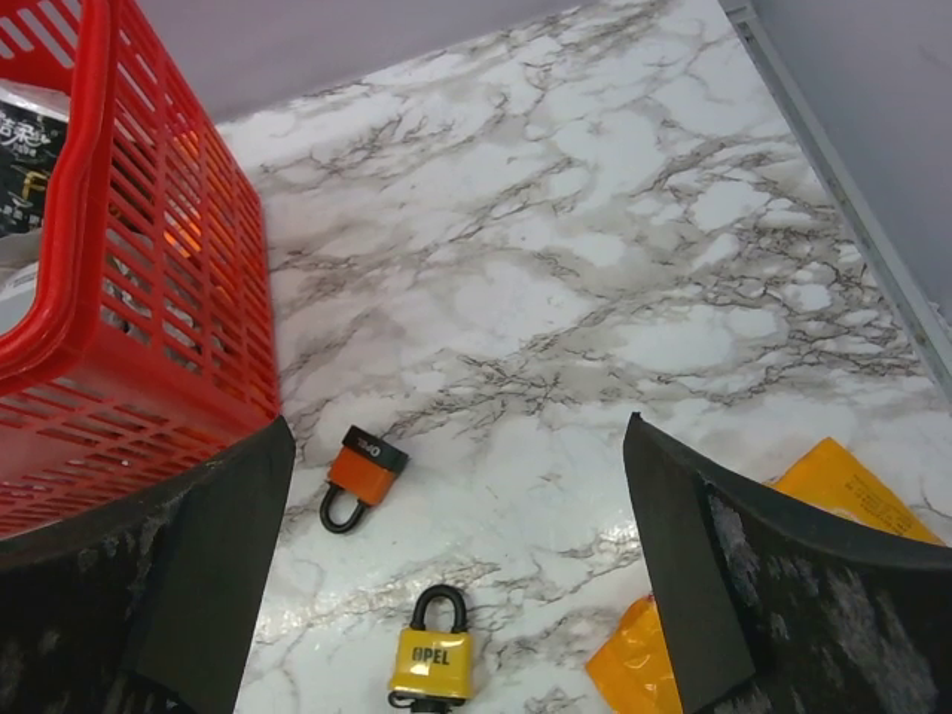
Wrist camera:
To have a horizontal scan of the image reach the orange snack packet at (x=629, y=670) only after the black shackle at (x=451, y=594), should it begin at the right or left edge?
left
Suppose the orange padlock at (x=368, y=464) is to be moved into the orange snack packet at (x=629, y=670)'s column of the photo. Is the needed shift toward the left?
no
